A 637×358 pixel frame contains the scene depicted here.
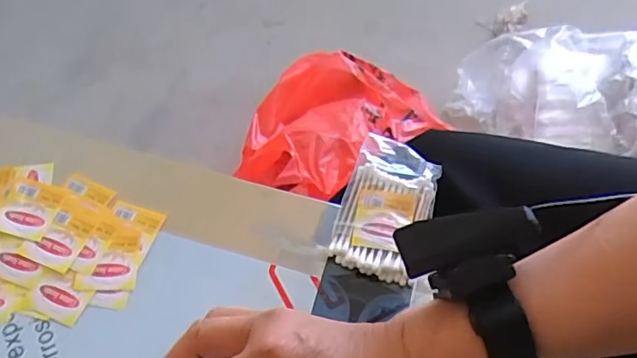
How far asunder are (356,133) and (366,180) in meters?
0.363

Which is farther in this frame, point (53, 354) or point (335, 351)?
point (53, 354)

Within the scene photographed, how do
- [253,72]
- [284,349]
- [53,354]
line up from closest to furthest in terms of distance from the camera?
[284,349] < [53,354] < [253,72]

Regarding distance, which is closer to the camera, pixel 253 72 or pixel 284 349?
pixel 284 349

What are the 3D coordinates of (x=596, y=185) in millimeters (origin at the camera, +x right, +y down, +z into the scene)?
(199, 4, 400)

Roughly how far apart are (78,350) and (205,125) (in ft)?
2.352

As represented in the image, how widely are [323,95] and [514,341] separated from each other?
68.3 cm

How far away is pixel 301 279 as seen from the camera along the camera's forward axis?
37.3cm

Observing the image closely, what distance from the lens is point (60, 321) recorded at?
1.162 ft

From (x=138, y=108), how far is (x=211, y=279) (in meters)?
0.754

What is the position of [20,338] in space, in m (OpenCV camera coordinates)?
(-0.186, 0.100, 0.348)

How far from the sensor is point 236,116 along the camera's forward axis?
1.025 m

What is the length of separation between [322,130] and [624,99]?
410mm

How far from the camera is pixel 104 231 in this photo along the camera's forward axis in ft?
1.264

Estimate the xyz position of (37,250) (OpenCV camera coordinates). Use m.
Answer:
(-0.189, 0.048, 0.375)

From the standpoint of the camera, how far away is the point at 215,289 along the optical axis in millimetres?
368

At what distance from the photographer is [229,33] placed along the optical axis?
1.105 meters

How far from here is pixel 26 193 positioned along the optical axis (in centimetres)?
39.8

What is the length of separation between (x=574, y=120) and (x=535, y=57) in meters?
0.111

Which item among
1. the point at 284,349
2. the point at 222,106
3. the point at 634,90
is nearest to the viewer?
the point at 284,349

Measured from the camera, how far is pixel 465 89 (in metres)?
1.003

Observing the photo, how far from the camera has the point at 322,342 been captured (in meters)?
0.289

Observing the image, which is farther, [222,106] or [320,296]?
[222,106]
